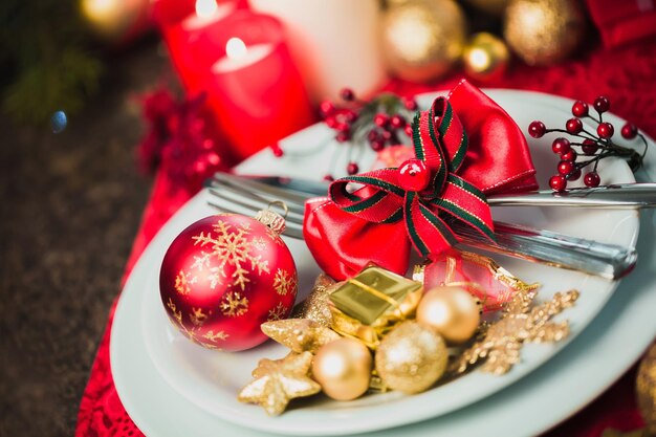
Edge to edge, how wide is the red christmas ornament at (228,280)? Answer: 5.6 cm
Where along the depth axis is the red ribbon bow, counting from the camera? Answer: 44.5 cm
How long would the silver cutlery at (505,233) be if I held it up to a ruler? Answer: 18.4 cm
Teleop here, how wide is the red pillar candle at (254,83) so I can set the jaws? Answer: 5.6 cm
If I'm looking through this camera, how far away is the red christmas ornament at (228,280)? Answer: 43.6 cm
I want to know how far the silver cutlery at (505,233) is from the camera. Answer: 44.4 cm
